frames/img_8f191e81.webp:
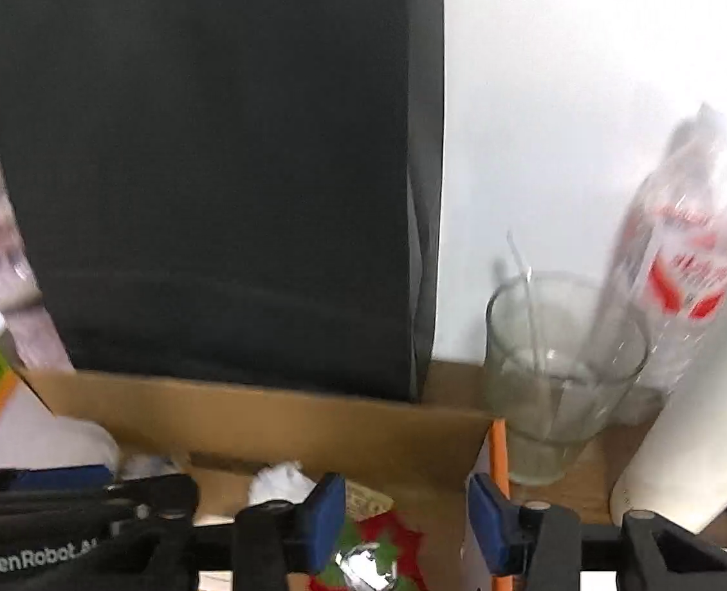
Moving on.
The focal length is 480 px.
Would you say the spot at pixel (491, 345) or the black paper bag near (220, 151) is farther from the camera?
the spot at pixel (491, 345)
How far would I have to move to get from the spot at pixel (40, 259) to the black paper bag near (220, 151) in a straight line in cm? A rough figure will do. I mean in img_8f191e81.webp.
approximately 17 cm
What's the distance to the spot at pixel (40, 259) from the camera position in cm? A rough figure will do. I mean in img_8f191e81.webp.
approximately 26 cm
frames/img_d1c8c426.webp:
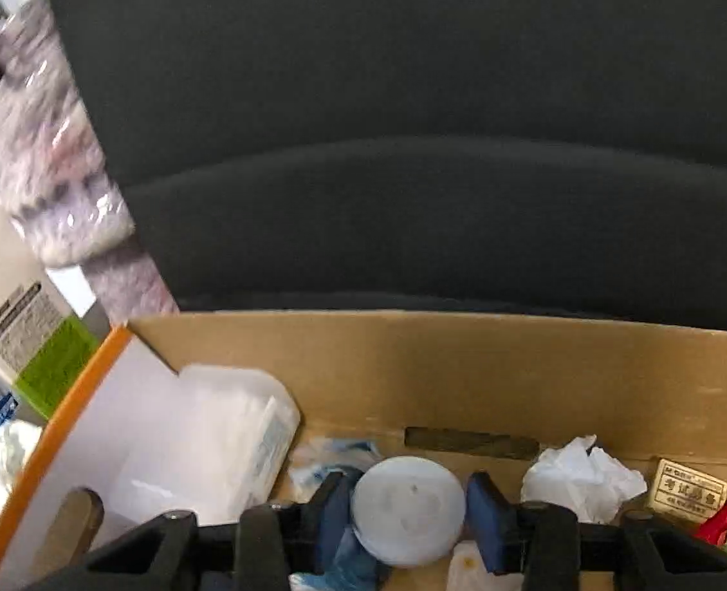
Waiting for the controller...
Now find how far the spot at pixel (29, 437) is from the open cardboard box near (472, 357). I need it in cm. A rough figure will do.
approximately 33 cm
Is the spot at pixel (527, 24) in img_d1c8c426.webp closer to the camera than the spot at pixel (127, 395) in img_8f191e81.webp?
yes
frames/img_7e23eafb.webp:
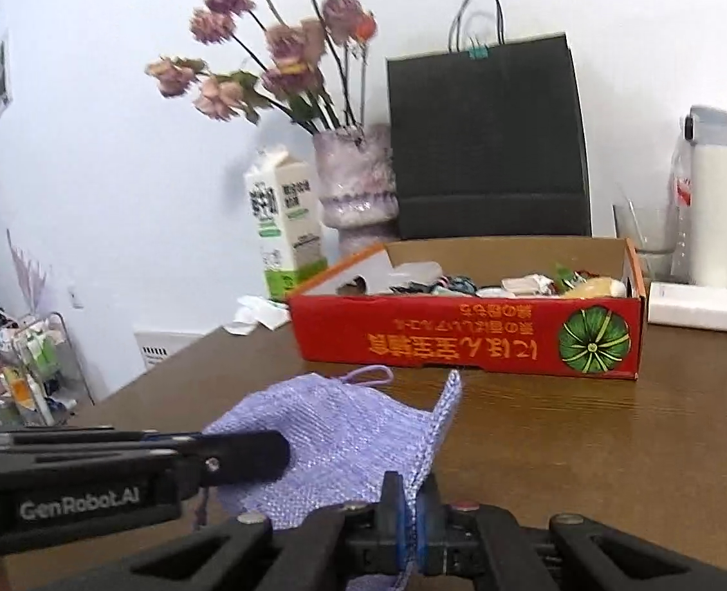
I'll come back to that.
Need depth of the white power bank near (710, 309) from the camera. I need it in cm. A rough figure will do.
approximately 39 cm
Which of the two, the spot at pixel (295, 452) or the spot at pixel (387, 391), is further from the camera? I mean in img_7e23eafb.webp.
the spot at pixel (387, 391)
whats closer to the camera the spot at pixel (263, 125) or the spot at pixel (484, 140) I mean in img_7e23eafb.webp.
the spot at pixel (484, 140)
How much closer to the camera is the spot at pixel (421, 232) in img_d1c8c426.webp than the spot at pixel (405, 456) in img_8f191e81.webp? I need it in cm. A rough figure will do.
9 cm
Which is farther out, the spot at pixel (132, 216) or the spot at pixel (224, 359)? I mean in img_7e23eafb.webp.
the spot at pixel (132, 216)
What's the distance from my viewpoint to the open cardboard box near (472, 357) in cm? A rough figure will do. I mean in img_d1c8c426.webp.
approximately 16 cm
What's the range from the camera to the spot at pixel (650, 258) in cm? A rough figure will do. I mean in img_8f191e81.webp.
approximately 23 cm
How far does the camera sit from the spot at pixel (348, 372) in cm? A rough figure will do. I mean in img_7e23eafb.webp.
approximately 44 cm
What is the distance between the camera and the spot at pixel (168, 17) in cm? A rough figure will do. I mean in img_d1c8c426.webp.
approximately 13 cm
